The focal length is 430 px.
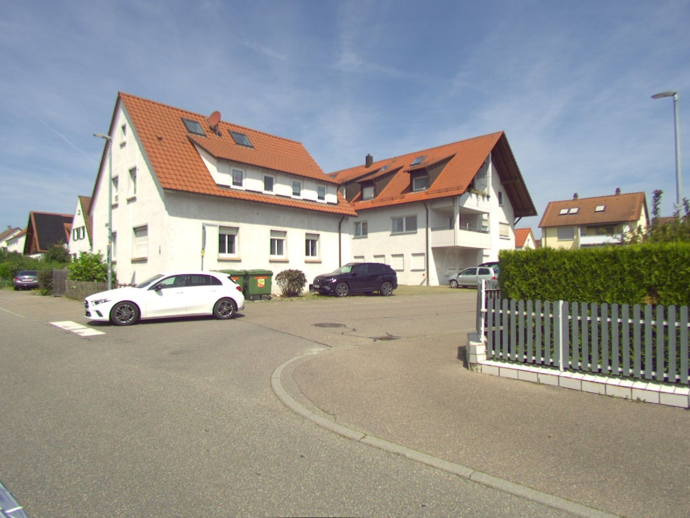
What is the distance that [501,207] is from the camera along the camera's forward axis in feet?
125

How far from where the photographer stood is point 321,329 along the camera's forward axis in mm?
10936

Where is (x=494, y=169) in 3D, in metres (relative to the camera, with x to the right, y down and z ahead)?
(12.60, -7.36, 37.14)

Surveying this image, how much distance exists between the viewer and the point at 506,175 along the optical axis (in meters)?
37.1

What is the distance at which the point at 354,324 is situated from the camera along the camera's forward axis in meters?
12.3

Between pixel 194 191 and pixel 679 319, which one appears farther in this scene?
pixel 194 191

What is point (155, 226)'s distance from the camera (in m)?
17.2

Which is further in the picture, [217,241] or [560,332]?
[217,241]

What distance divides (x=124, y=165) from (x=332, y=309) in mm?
12124

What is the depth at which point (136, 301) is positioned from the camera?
11.1 metres

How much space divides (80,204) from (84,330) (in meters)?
41.3

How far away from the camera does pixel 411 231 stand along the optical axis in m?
32.5

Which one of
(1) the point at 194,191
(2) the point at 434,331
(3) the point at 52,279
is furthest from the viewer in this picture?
(3) the point at 52,279

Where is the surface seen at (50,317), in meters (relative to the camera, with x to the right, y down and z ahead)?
(-9.18, 1.78, 12.89)

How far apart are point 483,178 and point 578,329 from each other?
3029 centimetres

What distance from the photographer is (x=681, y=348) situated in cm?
497

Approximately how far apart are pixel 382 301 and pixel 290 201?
6.69 meters

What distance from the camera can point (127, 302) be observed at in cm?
1114

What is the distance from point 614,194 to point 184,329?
58139mm

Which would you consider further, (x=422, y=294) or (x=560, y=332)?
(x=422, y=294)

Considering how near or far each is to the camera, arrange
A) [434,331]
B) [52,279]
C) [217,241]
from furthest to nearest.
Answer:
[52,279]
[217,241]
[434,331]

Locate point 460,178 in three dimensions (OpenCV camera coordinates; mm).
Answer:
(8234, -5605, 31224)

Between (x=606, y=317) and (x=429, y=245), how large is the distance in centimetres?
2623
